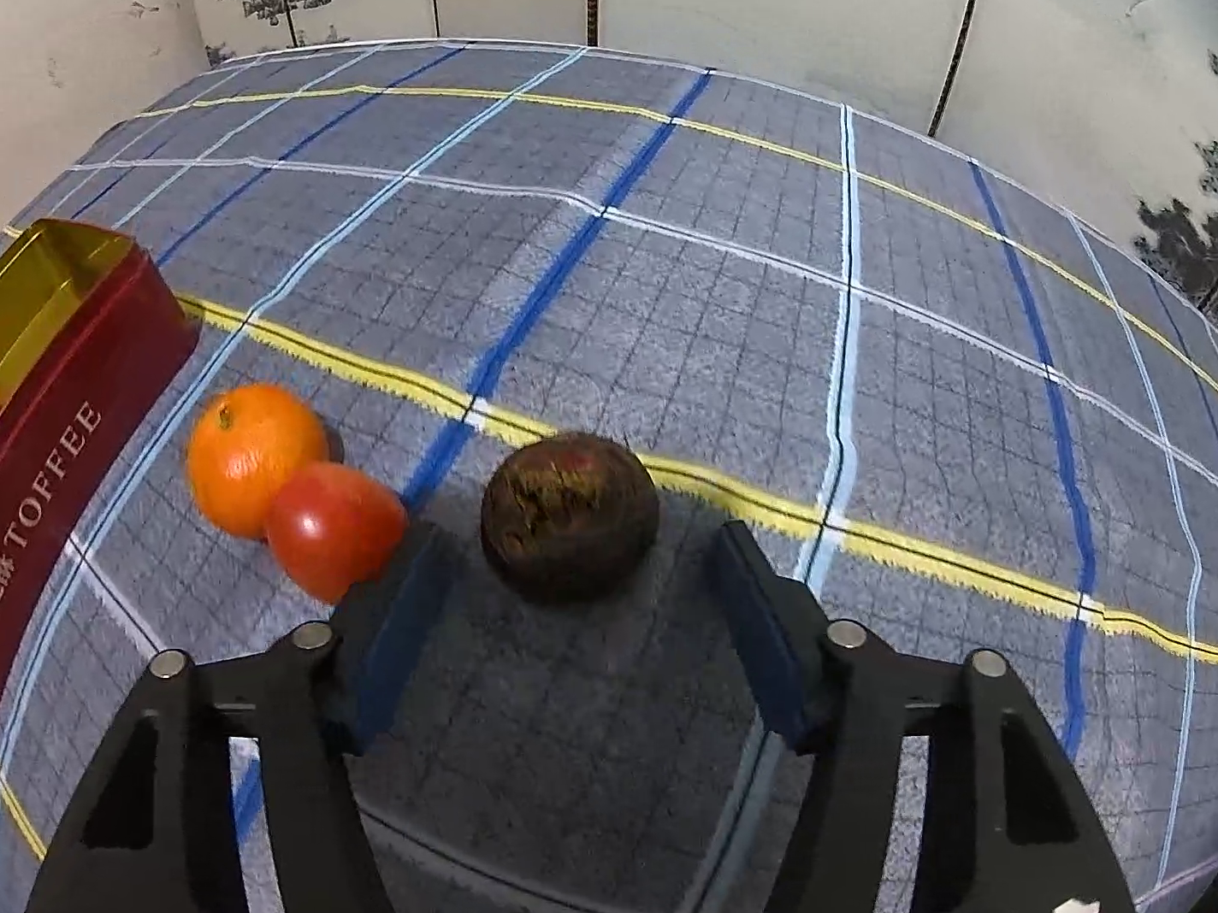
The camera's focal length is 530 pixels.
To slide the dark round fruit located at x=569, y=516 until it touches the loose tomato located at x=334, y=529, which way, right or left, must the dark round fruit located at x=569, y=516 be pushed as seen in the image? left
With x increasing to the right across the image, is the x-coordinate of the dark round fruit located at x=569, y=516 greater than that of the loose tomato located at x=334, y=529? yes
